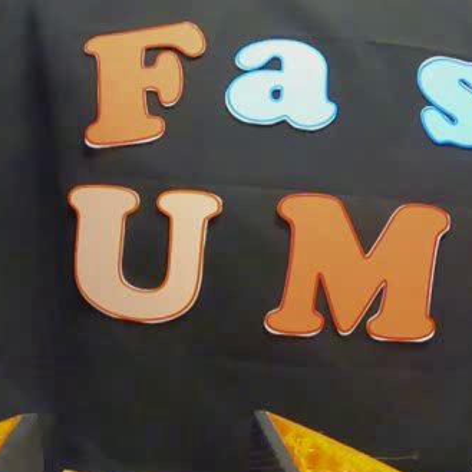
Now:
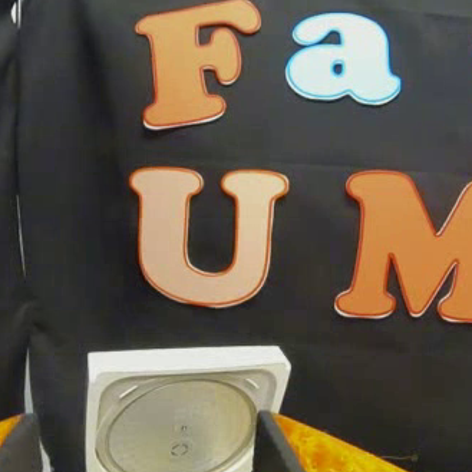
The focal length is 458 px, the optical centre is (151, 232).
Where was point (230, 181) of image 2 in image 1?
[165, 200]
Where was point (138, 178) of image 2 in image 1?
[76, 195]
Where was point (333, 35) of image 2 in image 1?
[274, 61]
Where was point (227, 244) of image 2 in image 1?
[160, 261]
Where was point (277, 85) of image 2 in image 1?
[216, 108]
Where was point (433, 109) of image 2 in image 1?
[368, 135]
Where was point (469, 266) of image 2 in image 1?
[398, 286]
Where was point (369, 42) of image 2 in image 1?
[309, 68]
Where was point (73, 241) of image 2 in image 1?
[11, 254]
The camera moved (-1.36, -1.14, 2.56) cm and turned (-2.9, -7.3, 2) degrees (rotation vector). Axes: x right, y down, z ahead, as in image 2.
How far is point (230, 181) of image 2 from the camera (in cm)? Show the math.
Match in image 1: (165, 200)
Lens distortion: too large to triangulate
Depth ≈ 88.8 cm
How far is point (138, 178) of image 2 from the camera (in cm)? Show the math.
Match in image 1: (76, 195)
Lens distortion: too large to triangulate
Depth ≈ 96.6 cm
